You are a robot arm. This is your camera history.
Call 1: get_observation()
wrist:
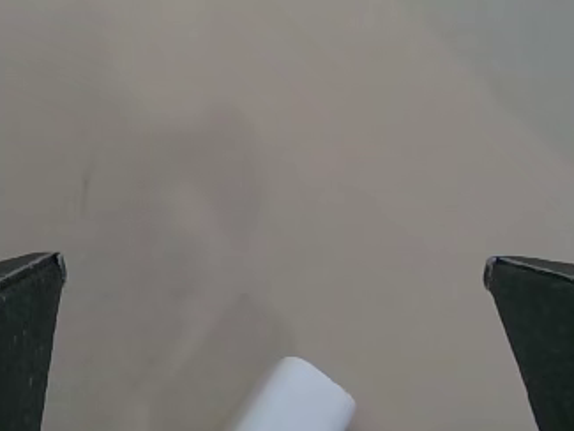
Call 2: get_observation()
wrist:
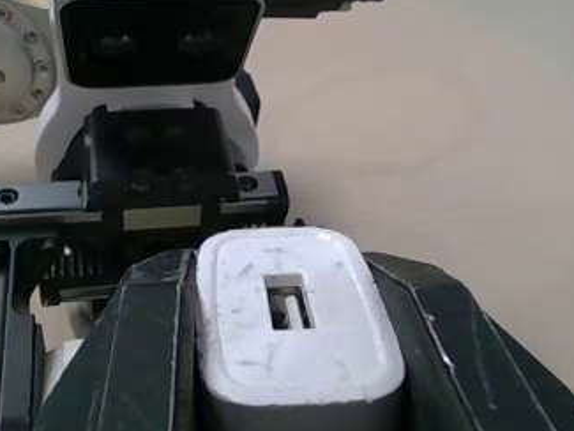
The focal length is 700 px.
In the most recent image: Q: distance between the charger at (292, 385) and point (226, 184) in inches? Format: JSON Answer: {"result_in": 4.5}
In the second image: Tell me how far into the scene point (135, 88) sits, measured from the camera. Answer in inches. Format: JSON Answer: {"result_in": 7.2}
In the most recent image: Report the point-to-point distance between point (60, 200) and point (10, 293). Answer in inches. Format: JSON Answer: {"result_in": 1.1}
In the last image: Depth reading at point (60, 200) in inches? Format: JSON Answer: {"result_in": 6.7}
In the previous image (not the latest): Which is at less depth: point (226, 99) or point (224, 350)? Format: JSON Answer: {"result": "point (224, 350)"}
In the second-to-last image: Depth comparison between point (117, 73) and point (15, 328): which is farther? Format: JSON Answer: {"result": "point (117, 73)"}
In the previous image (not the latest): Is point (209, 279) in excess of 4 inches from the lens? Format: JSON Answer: {"result": true}
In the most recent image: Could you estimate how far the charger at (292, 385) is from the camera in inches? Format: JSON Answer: {"result_in": 2.7}
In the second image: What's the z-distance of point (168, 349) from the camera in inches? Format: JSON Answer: {"result_in": 2.6}
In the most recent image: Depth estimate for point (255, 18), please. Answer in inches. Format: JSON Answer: {"result_in": 6.3}
